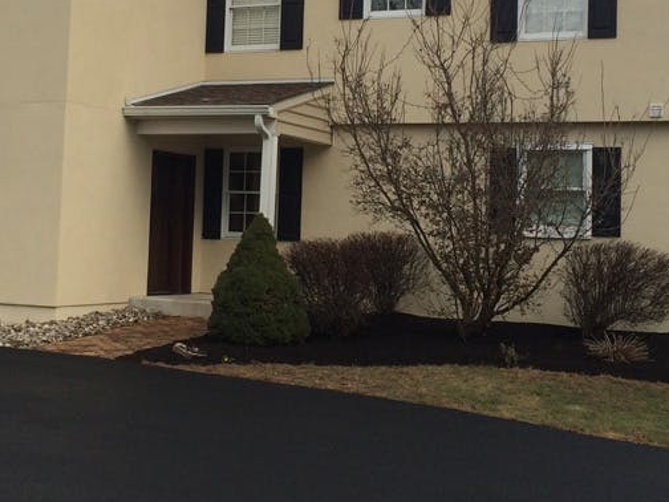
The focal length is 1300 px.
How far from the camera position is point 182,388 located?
12605 mm

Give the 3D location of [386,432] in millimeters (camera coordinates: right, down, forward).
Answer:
(421, 1486, 10998)

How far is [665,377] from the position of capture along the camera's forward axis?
14.3 meters

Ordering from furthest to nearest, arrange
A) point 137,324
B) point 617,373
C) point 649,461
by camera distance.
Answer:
point 137,324
point 617,373
point 649,461

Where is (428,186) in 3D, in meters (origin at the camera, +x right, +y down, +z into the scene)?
(1.15, -0.81, 16.25)

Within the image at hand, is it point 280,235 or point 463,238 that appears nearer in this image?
point 463,238

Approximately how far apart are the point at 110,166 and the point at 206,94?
1799 mm

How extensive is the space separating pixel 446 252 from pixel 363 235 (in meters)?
1.63

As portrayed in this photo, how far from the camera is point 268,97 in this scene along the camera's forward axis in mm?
17573

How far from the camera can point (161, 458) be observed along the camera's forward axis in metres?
9.36

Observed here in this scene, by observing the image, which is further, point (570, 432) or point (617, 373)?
point (617, 373)

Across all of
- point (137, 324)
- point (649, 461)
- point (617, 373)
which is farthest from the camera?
point (137, 324)

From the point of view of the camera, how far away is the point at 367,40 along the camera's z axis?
61.5 feet

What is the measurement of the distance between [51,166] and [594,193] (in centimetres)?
693

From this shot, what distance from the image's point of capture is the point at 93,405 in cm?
1135

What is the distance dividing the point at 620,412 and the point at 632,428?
663mm

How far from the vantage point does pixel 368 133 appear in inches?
681

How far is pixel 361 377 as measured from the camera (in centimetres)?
1380

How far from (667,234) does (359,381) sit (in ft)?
18.9

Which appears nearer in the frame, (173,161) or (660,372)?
(660,372)

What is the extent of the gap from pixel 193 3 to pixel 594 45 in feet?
19.7

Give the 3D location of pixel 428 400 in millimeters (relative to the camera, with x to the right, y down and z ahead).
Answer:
(885, 1420, 12782)

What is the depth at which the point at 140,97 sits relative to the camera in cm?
1811
